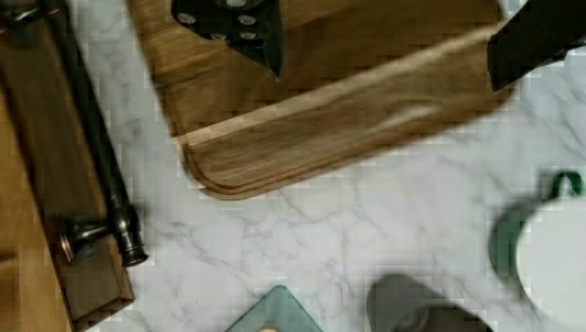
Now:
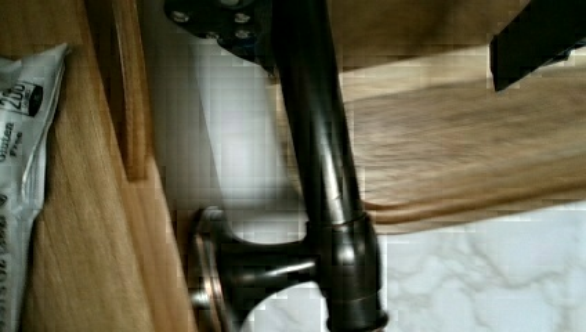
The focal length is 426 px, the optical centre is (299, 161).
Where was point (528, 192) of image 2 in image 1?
[304, 171]
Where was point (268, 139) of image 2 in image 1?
[180, 163]
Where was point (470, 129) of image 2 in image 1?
[270, 144]
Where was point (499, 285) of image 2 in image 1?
[306, 222]
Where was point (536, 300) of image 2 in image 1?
[327, 228]
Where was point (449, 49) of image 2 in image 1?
[254, 109]
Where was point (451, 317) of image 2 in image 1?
[284, 242]
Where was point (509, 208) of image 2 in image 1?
[296, 180]
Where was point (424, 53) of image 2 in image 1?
[243, 113]
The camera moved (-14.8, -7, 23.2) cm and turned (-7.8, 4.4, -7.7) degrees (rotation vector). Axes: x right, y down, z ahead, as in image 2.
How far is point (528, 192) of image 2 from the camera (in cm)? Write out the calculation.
Same point in image 1: (304, 171)
Lens distortion: small
With the camera's turn undone = (304, 171) rotated by (7.8, -4.4, 7.7) degrees = (274, 111)
Parallax in x = 274 − 528 = -254 px
Pixels from centre = 274 − 299 = -25 px
Depth = (focal length × move right − pixels from centre × move ahead) / parallax = (426 × (-14.8) − (-25) × 23.2) / (-254) = (-6304.8 − (-580)) / (-254) = -5724.8 / (-254) = 22.5 cm
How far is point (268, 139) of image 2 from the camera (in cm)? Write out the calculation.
Same point in image 1: (180, 163)
Lens distortion: small
With the camera's turn undone = (180, 163) rotated by (7.8, -4.4, 7.7) degrees = (147, 85)
Parallax in x = 147 − 268 = -121 px
Pixels from centre = 147 − 299 = -152 px
Depth = (focal length × move right − pixels from centre × move ahead) / parallax = (426 × (-14.8) − (-152) × 23.2) / (-121) = (-6304.8 − (-3526.4)) / (-121) = -2778.4 / (-121) = 23.0 cm
